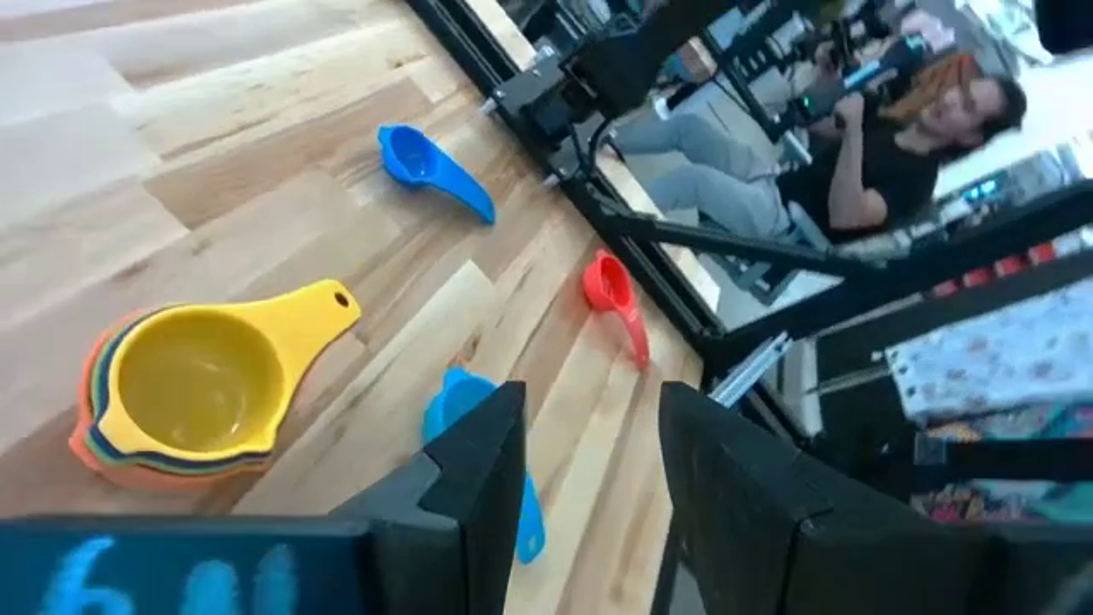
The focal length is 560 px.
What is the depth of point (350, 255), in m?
0.409
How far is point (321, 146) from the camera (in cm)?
43.2
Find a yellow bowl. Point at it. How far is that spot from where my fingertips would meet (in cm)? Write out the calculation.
Where the fingertips would meet: at (601, 408), depth ≈ 11.0 cm
Yellow bowl: at (195, 385), depth ≈ 27.0 cm
Forward = object depth - fingertip depth = 27.0 - 11.0 = 16.0 cm
Right of the fingertips ≈ -18.5 cm
Down from the fingertips ≈ 1.7 cm
Total distance = √(forward² + right² + down²) = √(16.0² + (-18.5)² + 1.7²) = 24.5 cm
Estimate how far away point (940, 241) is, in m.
0.545
